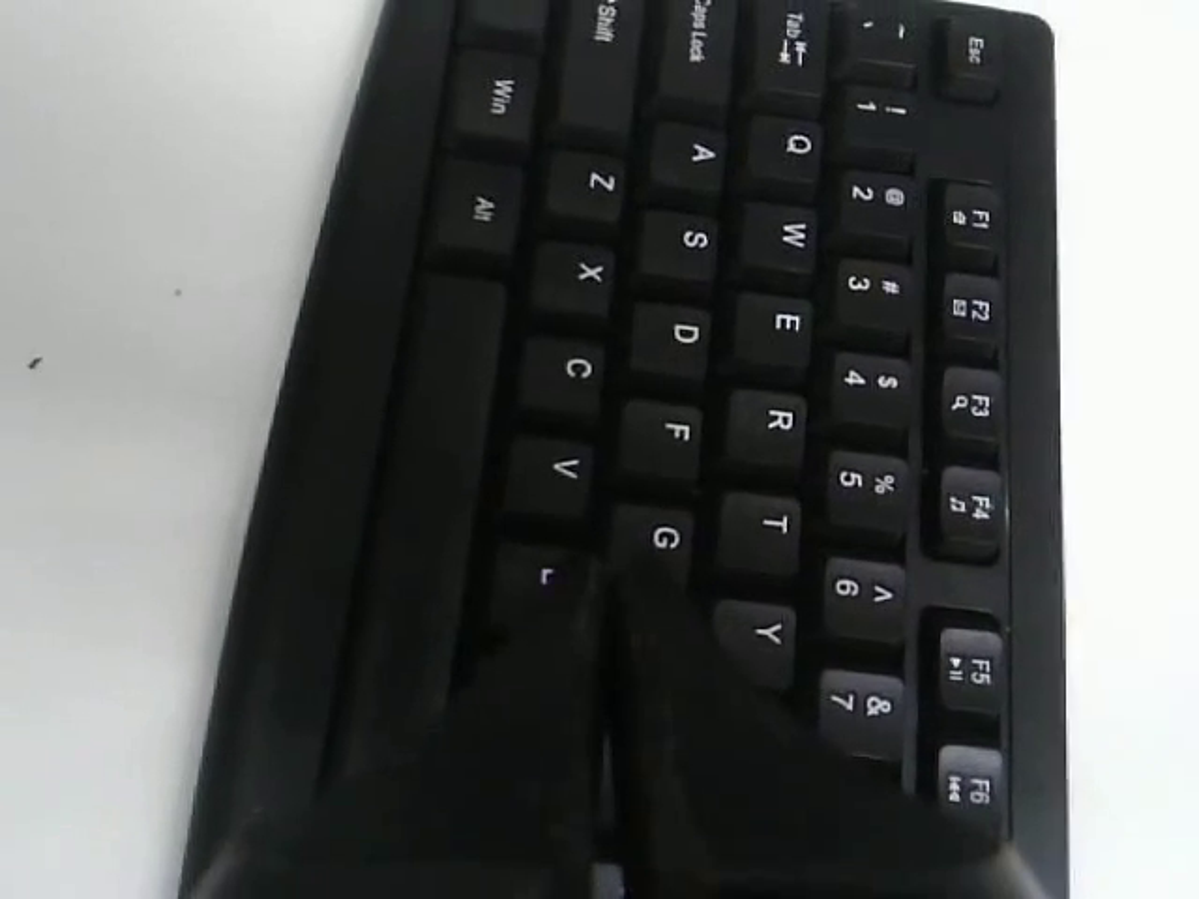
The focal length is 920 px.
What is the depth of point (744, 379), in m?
0.169
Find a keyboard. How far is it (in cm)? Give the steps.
Position in the image: (684, 281)
Edge pixels: (270, 439), (1057, 449)
Apparent size = sqrt((1057 - 270)^2 + (449 - 439)^2) = 787 px
Physical size ≈ 14.3 cm
Distance from the camera = focal length * physical size / apparent size = 920 * 14.3 / 787 = 16.7 cm
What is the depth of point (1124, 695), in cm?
18.0
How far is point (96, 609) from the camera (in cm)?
16.3
